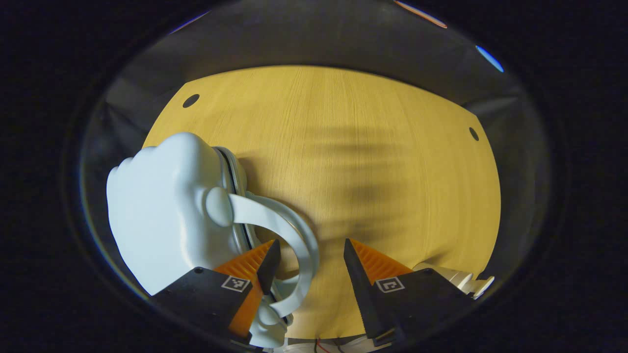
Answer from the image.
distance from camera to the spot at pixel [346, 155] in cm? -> 23.3
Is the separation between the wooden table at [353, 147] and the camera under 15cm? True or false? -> False.
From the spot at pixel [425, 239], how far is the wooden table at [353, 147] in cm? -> 21.9
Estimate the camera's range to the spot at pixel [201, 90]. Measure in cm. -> 27.4
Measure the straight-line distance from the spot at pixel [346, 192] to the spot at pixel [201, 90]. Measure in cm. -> 45.9
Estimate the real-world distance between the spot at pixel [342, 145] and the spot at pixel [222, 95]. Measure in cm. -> 30.0
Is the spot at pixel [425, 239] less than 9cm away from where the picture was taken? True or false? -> False.
